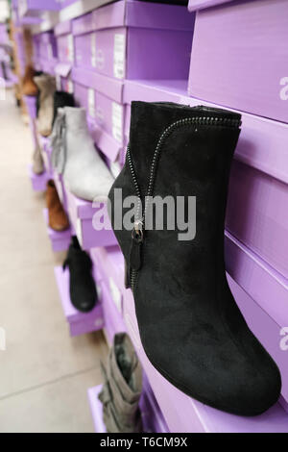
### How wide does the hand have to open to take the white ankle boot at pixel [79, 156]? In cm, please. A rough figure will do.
~9 cm

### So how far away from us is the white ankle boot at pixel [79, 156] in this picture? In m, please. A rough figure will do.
~0.78 m

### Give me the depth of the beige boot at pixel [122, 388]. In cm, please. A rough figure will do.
~72 cm

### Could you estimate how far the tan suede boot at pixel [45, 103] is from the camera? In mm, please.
~1248 mm

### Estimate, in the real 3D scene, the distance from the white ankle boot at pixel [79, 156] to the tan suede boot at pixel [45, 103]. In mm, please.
~562 mm

